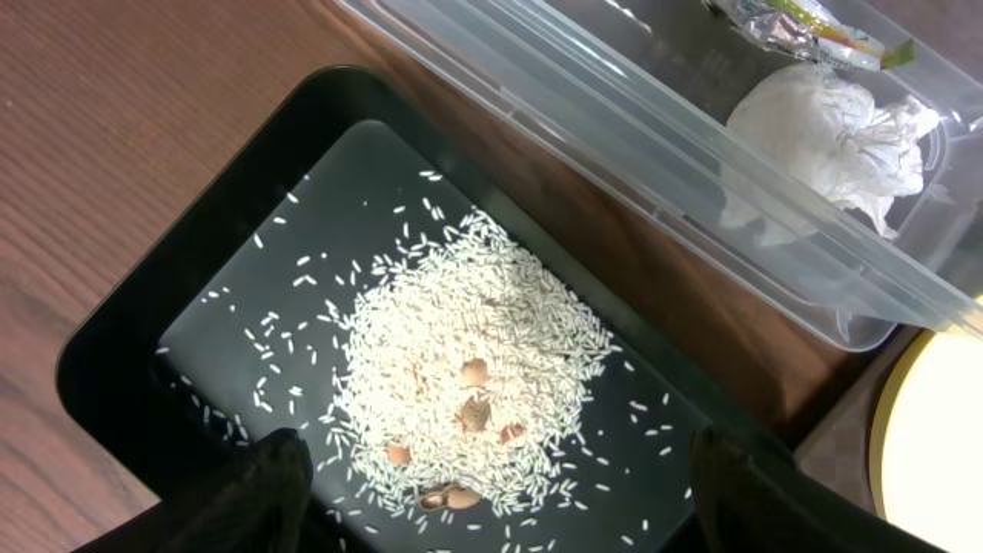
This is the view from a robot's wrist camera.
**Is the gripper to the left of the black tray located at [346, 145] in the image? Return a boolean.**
False

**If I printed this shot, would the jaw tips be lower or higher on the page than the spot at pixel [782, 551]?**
Higher

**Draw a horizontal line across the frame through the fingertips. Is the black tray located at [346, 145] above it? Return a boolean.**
True

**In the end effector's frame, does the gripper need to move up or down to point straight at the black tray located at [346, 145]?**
Up

